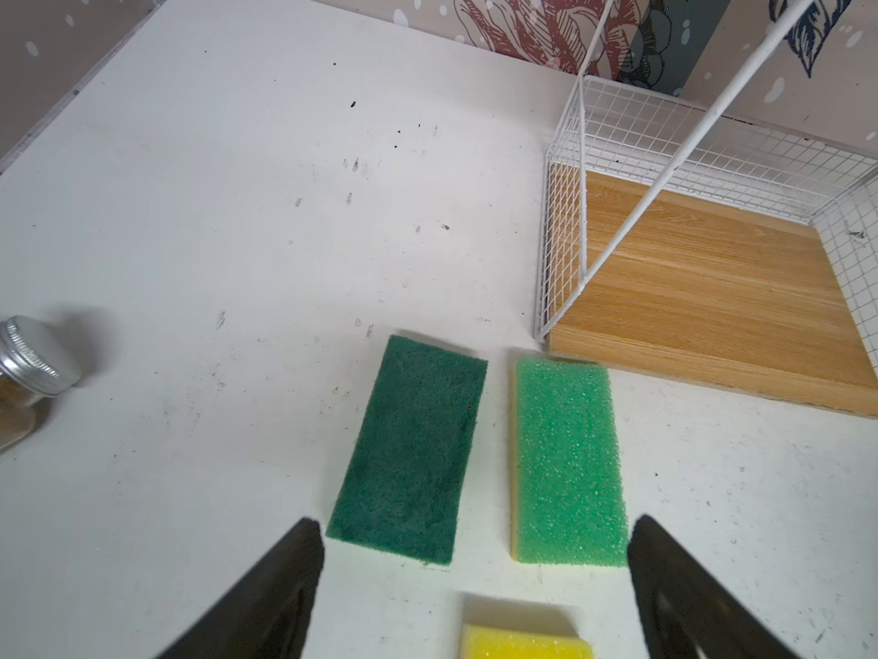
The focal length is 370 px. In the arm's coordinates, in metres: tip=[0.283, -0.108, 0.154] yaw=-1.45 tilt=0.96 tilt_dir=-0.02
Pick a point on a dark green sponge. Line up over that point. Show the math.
Dark green sponge: pixel (400, 492)
Going straight down, the gripper lands at: (427, 531)
Gap right in the picture ≈ -0.016 m
Gap up in the picture ≈ 0.018 m
Picture right, in the arm's axes = (cos(yaw), sin(yaw)) = (cos(-1.45), sin(-1.45)) = (0.121, -0.993)
Picture up, in the arm's axes = (-sin(yaw), cos(yaw)) = (0.993, 0.121)
Move = gap right * picture right + gap up * picture up = -0.016 * (0.121, -0.993) + 0.018 * (0.993, 0.121) = (0.016, 0.018) m
Target = tip + move = (0.283, -0.108) + (0.016, 0.018) = (0.299, -0.090) m
Length of the move = sqrt(0.016^2 + 0.018^2) = 0.024 m
Lined up before the move (within 0.02 m)? 0.024 >= 0.02, so no
